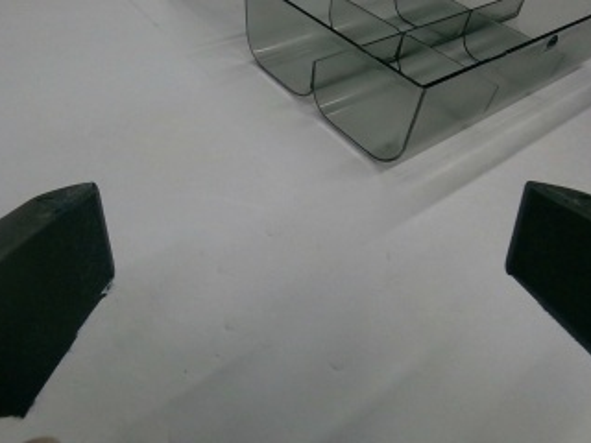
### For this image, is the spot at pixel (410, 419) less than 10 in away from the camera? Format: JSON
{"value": true}

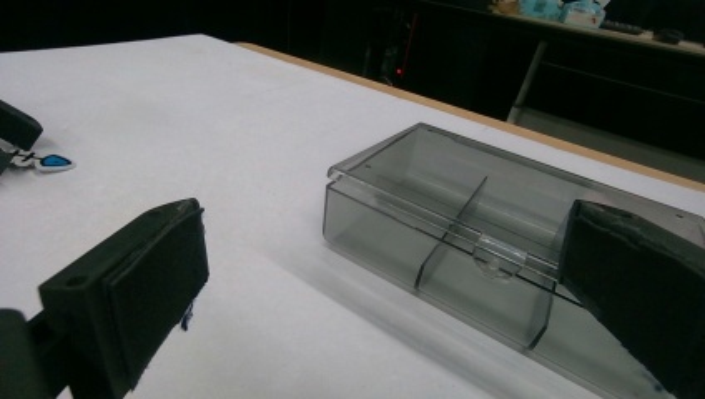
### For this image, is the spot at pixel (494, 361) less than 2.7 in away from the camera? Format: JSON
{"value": false}

